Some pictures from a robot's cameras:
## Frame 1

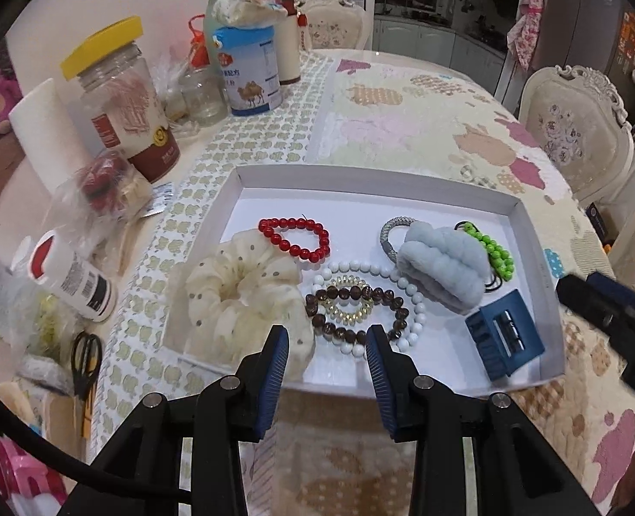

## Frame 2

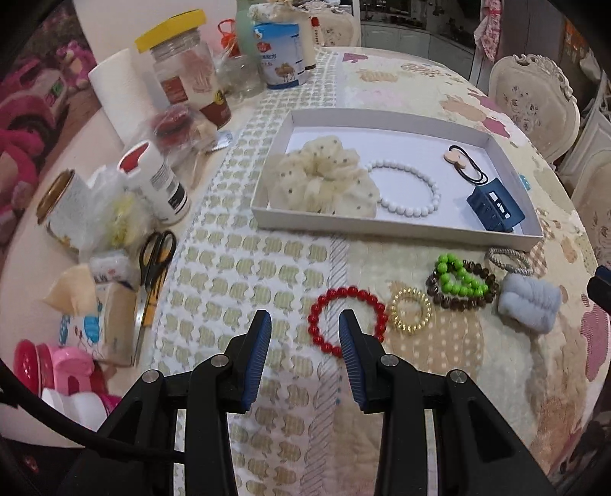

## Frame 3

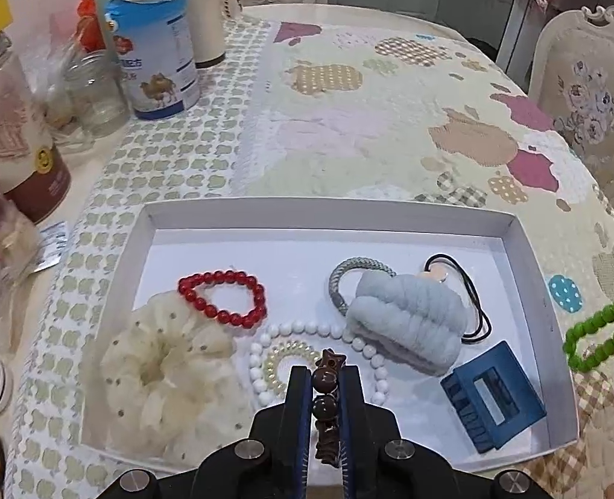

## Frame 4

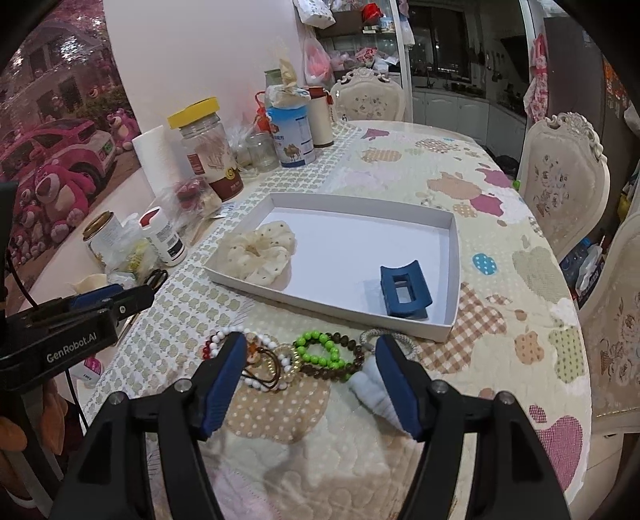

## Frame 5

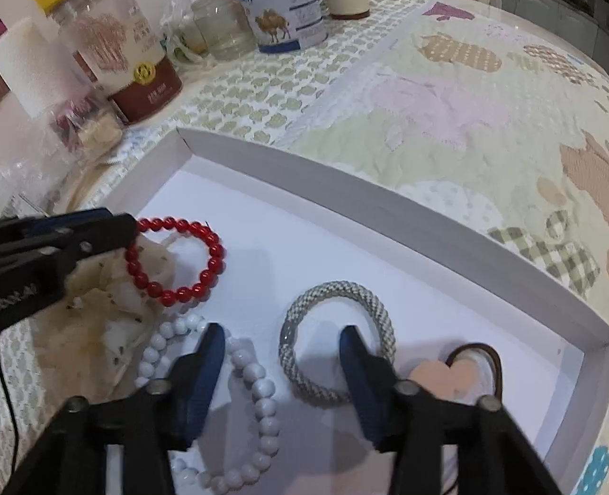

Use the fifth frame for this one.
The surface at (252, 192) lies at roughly 19.4 centimetres from the camera.
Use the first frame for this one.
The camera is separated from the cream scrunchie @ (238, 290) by 19.9 centimetres.
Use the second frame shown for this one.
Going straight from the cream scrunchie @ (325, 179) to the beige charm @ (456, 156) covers 20.9 centimetres.
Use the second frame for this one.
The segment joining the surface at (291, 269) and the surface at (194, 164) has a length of 23.6 centimetres.
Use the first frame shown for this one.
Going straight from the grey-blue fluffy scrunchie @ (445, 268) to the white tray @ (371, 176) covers 13.2 centimetres.
